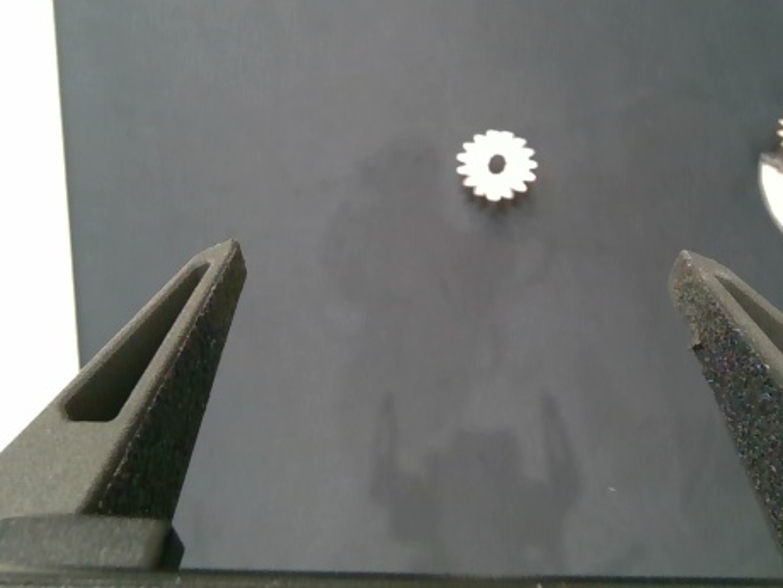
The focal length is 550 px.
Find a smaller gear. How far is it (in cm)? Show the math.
Location: (497, 161)
Endpoints: (463, 180), (530, 150)
Span in the image = √((530 − 463)² + (180 − 150)²) = 73 px
Actual span ≈ 5.0 cm
Depth = focal length × actual span / span in the image = 550 × 5.0 / 73 = 37.7 cm
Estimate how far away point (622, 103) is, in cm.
41.2
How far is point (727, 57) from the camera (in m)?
0.41
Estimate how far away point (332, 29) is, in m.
0.45
